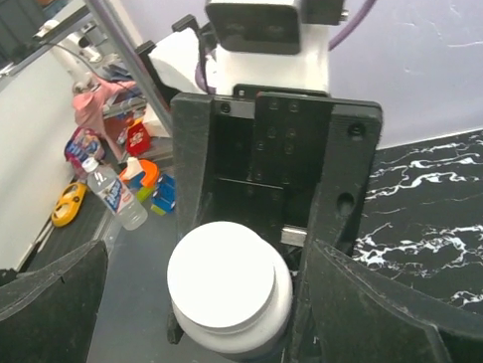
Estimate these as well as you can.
1. Point to any cap, then give the depth in mm.
(224, 276), 138 millimeters
